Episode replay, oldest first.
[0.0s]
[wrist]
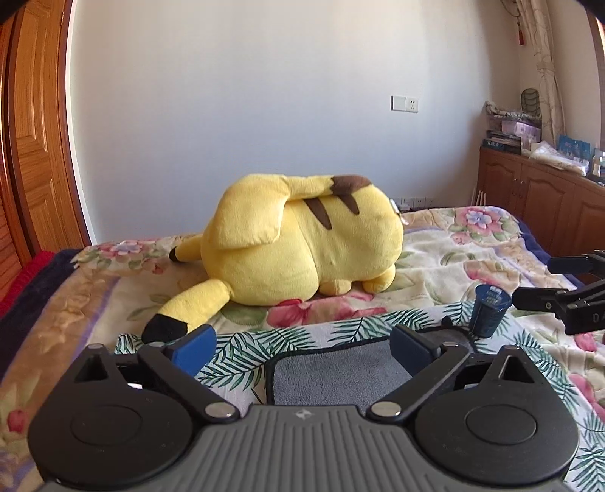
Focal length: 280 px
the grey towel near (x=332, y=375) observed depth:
12.8 in.
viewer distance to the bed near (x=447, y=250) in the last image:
26.2 in.
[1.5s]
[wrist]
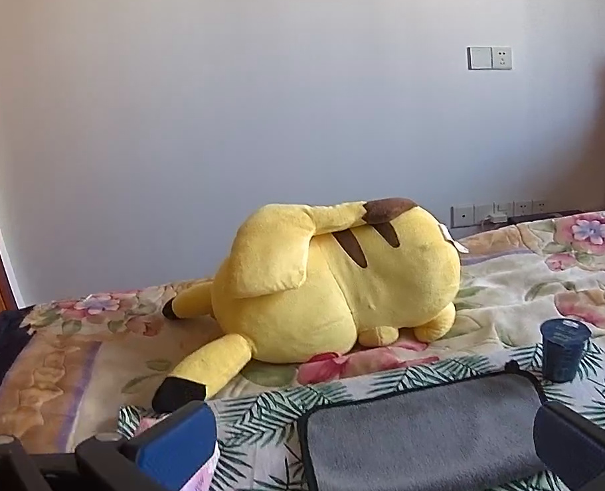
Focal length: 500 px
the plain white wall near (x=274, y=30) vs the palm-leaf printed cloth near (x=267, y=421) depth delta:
37.0 in.
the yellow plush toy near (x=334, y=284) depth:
27.7 in.
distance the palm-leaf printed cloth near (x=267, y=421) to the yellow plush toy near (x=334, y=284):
8.9 in.
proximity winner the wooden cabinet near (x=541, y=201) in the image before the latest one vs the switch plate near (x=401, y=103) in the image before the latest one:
The wooden cabinet.
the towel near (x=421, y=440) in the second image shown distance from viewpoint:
19.3 in.
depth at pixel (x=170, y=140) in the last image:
63.3 in.
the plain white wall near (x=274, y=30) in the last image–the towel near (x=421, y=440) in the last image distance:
54.4 in.
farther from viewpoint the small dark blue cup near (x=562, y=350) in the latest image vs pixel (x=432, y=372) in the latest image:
Pixel (x=432, y=372) in the latest image.
